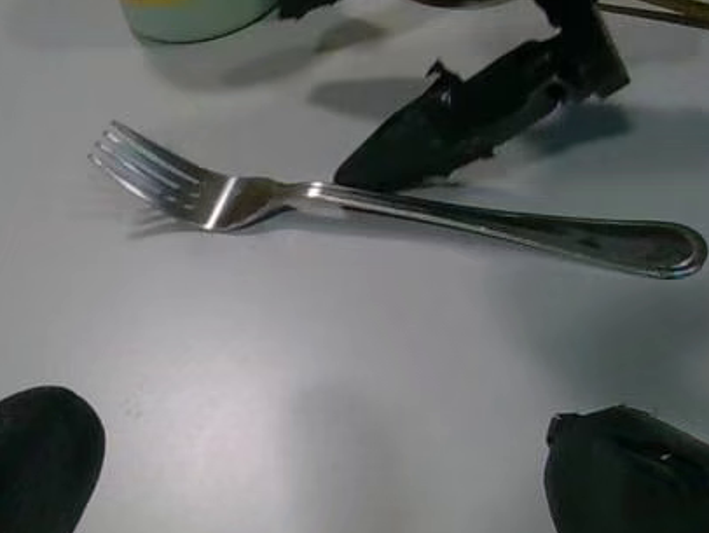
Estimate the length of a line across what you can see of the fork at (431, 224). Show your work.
Actual size ≈ 20.3 cm
Edge pixels: (94, 164), (694, 272)
Size in the image = √((694 − 94)² + (272 − 164)²) = 610 px
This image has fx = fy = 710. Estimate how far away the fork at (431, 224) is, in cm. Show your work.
Distance from the camera = focal length × actual size / size in the image = 710 × 20.3 / 610 = 23.6 cm
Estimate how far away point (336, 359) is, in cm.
20.5
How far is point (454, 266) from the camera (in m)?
0.215
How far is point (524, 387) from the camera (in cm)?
19.0
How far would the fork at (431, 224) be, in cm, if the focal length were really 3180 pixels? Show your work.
Distance from the camera = focal length × actual size / size in the image = 3180 × 20.3 / 610 = 105.8 cm
